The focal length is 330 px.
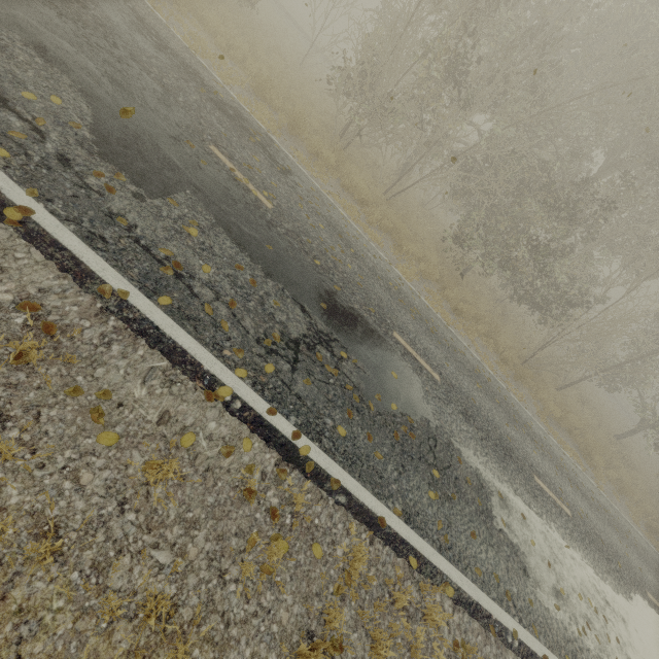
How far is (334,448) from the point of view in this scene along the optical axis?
13.3ft

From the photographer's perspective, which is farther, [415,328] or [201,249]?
[415,328]

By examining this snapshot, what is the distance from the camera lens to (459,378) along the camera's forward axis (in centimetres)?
812

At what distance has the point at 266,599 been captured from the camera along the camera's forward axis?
279 centimetres

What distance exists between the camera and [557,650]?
192 inches

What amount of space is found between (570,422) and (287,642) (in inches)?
627

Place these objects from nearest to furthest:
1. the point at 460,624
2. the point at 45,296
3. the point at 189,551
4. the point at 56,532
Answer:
the point at 56,532
the point at 189,551
the point at 45,296
the point at 460,624

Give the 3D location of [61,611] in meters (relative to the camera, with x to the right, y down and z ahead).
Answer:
(-1.63, 1.72, 2.01)

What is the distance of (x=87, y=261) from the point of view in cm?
324

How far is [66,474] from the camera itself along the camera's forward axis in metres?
2.37

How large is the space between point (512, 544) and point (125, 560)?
5897 mm

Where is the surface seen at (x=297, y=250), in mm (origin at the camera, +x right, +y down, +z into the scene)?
(-595, -1445, 6043)

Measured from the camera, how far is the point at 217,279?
14.0 ft

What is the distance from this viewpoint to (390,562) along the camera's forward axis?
3.84m

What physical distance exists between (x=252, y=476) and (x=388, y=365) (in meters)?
3.37

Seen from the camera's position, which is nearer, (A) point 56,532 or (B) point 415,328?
(A) point 56,532

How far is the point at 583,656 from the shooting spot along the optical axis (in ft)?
17.1

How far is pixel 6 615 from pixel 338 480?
9.04ft

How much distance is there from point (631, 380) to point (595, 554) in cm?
1694

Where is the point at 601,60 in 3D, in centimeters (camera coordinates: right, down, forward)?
(1119, -1106, 1354)

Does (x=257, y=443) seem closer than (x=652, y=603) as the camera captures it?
Yes

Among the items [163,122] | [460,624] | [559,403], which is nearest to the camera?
[460,624]

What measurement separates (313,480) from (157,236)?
3.42 m
